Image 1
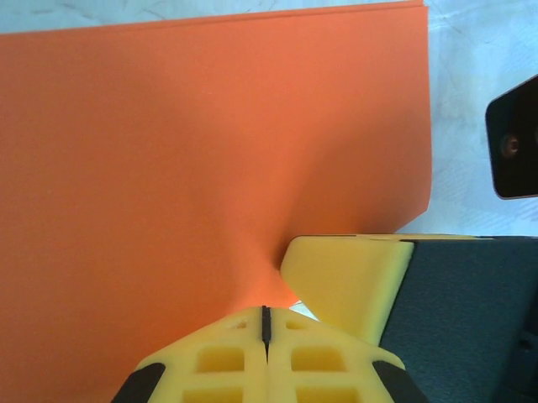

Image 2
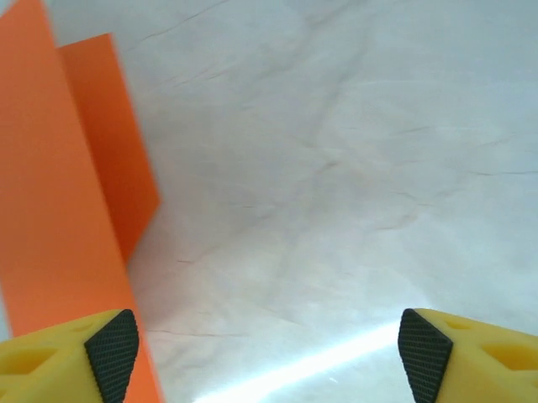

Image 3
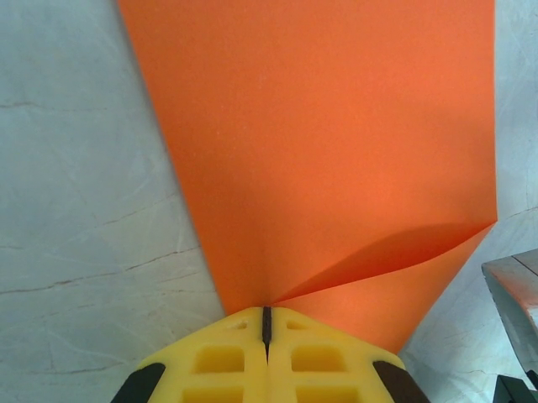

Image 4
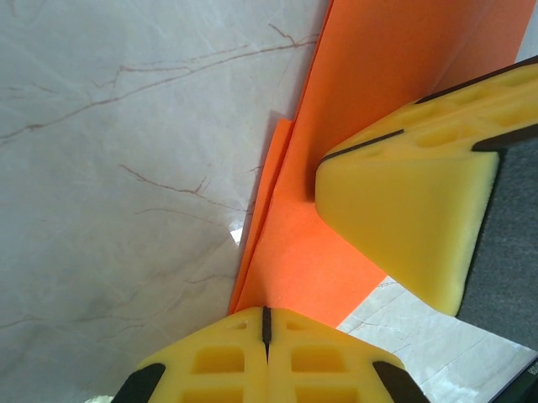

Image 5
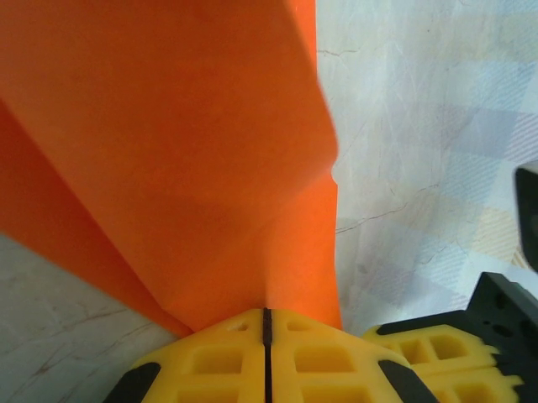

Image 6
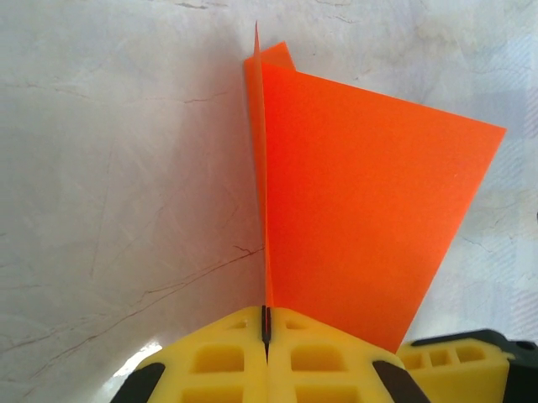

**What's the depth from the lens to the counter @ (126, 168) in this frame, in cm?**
8.8

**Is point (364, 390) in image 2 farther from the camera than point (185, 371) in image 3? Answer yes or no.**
yes

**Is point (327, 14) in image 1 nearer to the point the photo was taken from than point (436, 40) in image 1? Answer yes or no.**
yes

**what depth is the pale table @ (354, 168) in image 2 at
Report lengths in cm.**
18.7

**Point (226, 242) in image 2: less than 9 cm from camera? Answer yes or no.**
no

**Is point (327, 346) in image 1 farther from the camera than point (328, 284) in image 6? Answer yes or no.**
no

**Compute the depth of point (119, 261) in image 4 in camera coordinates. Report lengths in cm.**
6.7

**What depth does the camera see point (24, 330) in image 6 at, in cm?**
7.6

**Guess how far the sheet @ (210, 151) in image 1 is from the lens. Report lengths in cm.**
8.9

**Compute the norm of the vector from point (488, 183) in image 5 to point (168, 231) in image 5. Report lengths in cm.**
26.7

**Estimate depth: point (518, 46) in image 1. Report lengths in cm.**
20.9

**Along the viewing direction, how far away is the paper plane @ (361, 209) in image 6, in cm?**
12.5

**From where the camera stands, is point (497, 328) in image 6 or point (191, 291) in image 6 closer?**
point (191, 291) in image 6

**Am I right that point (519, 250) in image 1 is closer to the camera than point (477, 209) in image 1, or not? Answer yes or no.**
yes

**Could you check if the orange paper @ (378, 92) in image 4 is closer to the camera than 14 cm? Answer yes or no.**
yes

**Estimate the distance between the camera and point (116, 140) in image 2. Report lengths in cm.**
18.3

